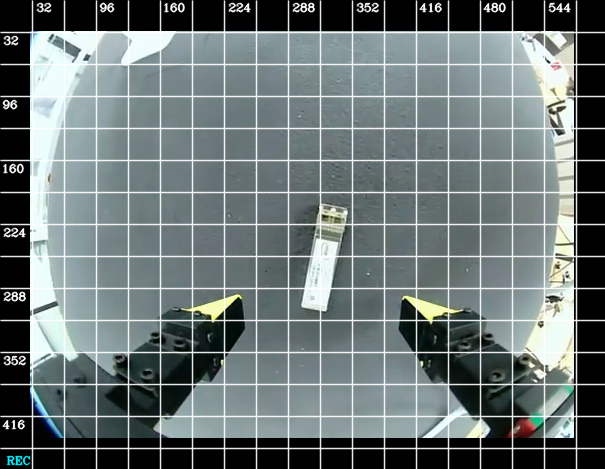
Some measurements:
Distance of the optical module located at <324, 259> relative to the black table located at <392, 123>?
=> ~3.3 in
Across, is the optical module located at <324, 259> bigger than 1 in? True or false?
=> false
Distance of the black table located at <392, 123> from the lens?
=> ~4.2 in
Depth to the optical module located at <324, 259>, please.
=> ~4.2 in
